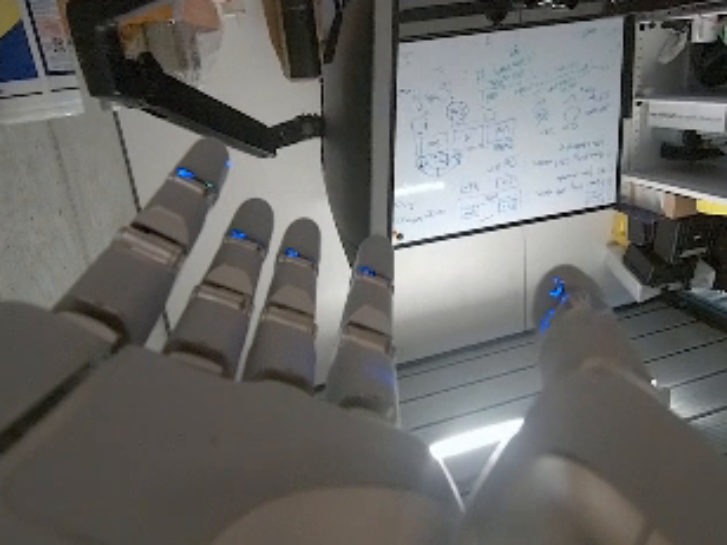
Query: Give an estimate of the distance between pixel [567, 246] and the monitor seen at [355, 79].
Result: Approximately 8 feet.
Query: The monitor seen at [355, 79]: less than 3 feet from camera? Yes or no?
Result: yes
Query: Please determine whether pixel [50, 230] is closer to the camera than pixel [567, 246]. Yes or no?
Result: yes
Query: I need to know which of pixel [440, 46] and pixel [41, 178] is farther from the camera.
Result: The more distant is pixel [440, 46].
